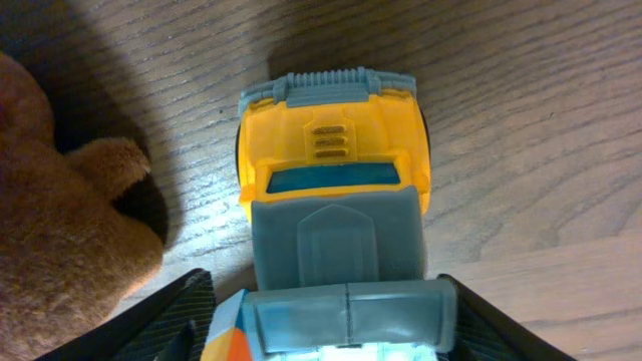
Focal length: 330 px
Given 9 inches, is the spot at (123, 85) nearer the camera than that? Yes.
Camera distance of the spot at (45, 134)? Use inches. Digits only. 4.5
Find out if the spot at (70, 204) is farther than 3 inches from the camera Yes.
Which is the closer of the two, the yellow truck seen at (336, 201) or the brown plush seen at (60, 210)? yellow truck
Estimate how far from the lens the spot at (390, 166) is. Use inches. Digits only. 3.3
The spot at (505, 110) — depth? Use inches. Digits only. 5.0
